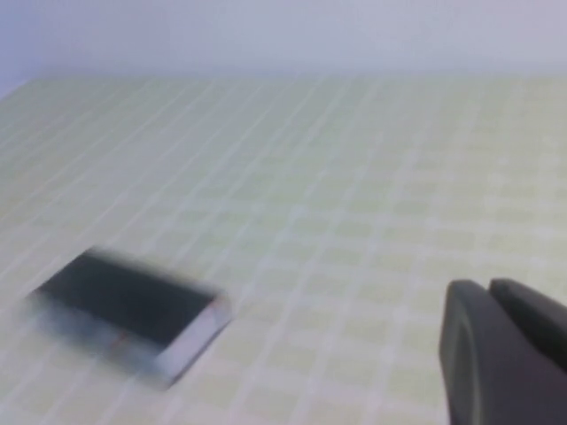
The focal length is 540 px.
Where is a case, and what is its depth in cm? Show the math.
Pixel: (134, 306)
Opposite edges: (104, 357), (149, 270)
Apparent span = √((149 - 104)² + (357 - 270)²) = 98 px
Physical span ≈ 8.3 cm
Depth = focal length × physical span / apparent span = 540 × 8.3 / 98 = 45.7 cm
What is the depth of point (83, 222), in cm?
67.4
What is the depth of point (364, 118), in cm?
72.0
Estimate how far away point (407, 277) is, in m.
0.481
